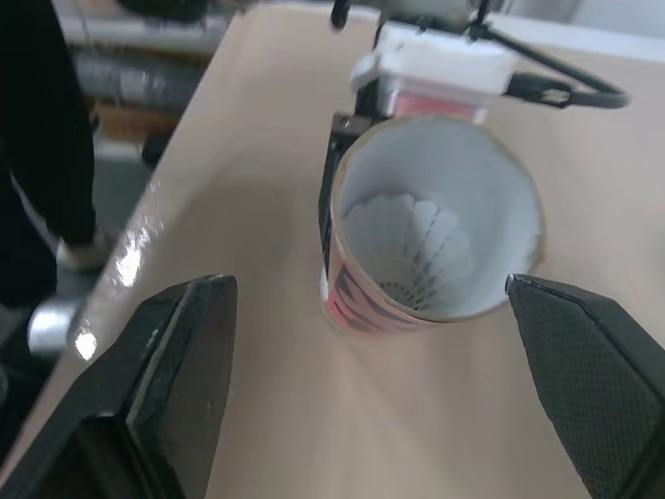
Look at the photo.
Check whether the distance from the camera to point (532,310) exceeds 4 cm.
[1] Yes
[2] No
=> 1
